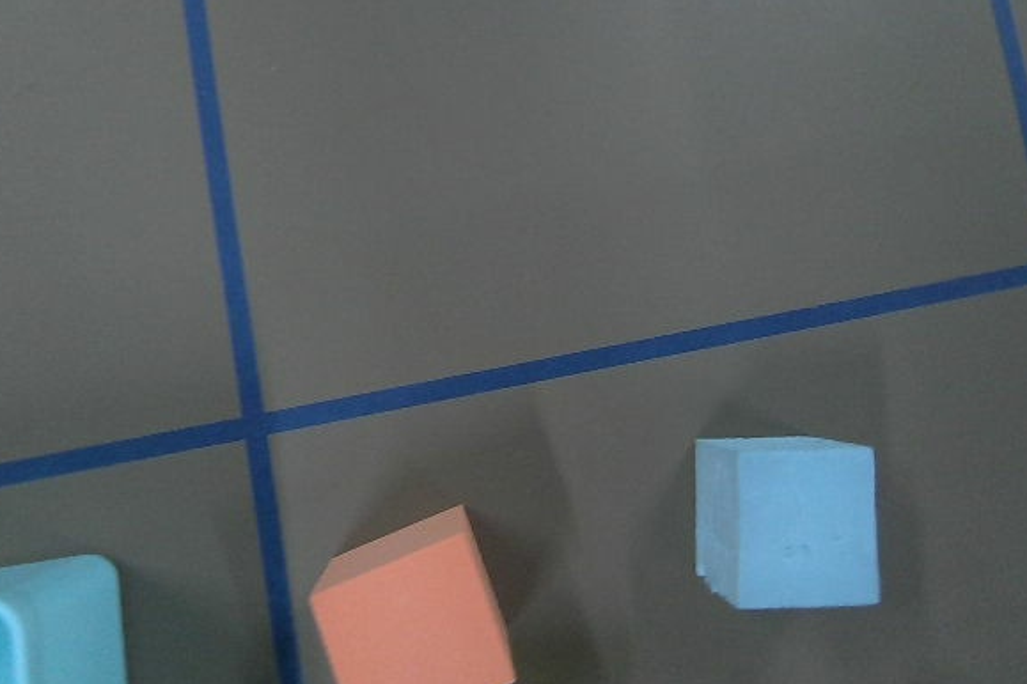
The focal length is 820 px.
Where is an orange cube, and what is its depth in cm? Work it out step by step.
Location: (403, 606)
Edge pixels: (327, 648), (491, 593)
Size in the image = √((491 - 327)² + (648 - 593)²) = 173 px
Real size ≈ 6.5 cm
Distance from the camera = focal length × real size / size in the image = 820 × 6.5 / 173 = 30.8 cm
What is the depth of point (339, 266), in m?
0.381
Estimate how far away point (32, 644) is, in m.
0.266
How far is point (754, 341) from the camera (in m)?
0.395
